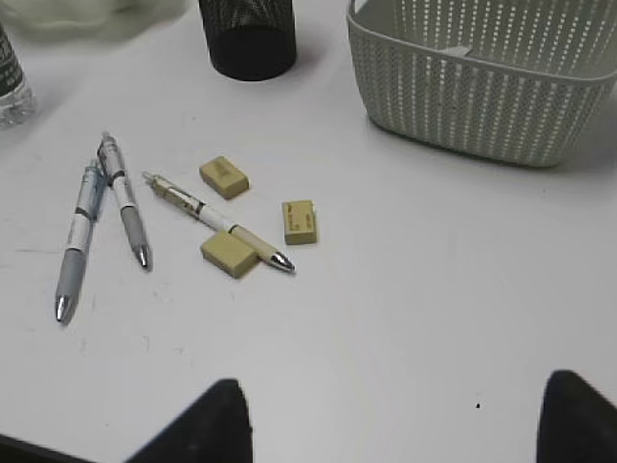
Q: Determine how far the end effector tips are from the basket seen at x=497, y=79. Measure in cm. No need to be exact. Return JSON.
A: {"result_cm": 37}
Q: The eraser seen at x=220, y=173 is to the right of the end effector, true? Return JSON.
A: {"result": false}
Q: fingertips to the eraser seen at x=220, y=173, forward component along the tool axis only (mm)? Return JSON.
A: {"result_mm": 372}
